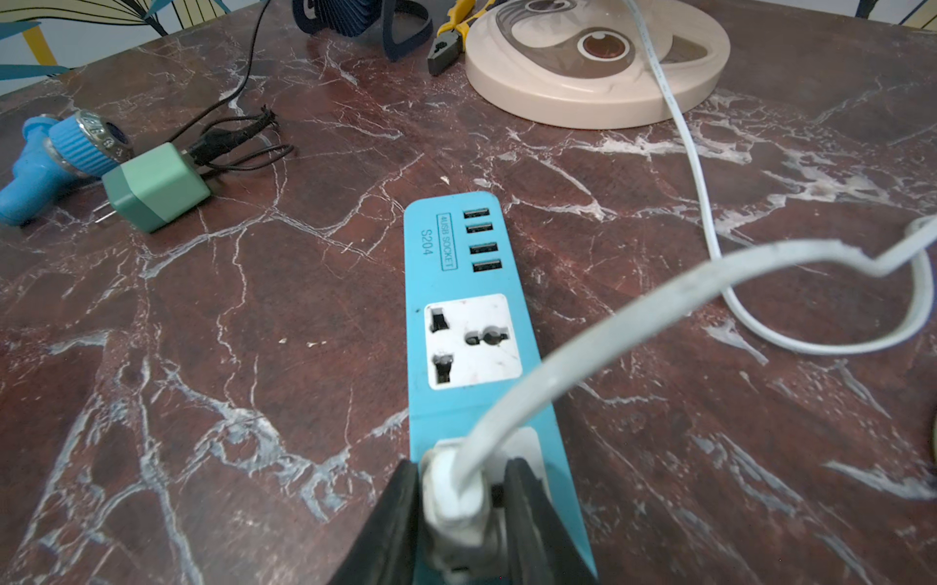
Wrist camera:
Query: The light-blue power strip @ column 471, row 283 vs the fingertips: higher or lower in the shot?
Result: higher
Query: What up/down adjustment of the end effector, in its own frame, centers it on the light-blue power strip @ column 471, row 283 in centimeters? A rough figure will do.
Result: up: 3 cm
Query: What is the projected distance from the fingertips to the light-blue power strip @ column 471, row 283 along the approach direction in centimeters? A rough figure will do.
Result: 6 cm
